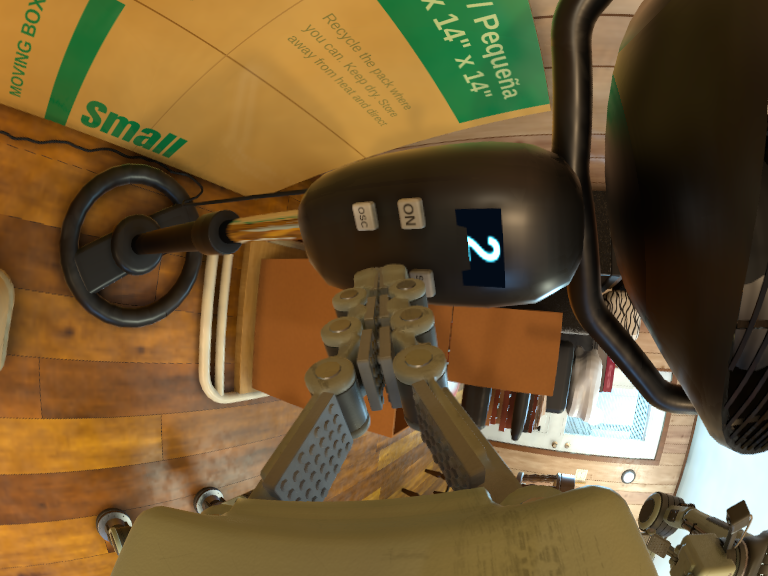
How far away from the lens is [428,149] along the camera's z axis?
18.0 cm

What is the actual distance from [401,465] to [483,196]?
6.206ft

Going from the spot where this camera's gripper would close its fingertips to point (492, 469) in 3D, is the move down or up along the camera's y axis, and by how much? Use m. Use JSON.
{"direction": "down", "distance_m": 0.031}

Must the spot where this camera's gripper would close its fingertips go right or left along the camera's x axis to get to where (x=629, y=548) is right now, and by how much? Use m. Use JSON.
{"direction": "right", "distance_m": 0.030}

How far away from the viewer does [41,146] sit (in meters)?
0.332

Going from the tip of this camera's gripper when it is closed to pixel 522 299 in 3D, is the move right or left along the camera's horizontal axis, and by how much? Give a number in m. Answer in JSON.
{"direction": "right", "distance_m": 0.072}

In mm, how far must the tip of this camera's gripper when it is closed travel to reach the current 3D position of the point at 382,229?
45

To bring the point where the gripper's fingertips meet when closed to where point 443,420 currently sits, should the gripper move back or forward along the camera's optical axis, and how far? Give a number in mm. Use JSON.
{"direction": "back", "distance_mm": 80}

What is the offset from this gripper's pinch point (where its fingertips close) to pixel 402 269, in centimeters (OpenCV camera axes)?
(0.9, -1.5, 0.2)

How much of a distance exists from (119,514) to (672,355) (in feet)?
3.021

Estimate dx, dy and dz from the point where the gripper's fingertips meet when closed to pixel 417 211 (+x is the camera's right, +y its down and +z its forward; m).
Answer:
(0.016, -0.043, 0.006)

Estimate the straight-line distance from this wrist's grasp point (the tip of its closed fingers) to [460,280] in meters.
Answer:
0.044

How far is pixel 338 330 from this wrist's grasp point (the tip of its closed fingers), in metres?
0.042

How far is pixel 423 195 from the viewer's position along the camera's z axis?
0.157 m

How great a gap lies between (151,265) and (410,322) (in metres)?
0.632

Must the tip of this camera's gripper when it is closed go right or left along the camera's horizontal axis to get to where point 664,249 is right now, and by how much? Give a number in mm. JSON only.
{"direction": "right", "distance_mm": 123}

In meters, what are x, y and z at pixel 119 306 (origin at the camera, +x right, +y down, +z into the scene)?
(-0.511, 0.036, 0.503)

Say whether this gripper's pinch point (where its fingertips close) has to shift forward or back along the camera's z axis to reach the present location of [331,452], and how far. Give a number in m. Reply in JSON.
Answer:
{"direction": "back", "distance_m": 0.069}

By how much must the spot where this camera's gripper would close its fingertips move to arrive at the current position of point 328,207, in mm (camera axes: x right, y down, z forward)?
(-32, -54, 40)

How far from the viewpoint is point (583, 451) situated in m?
2.694
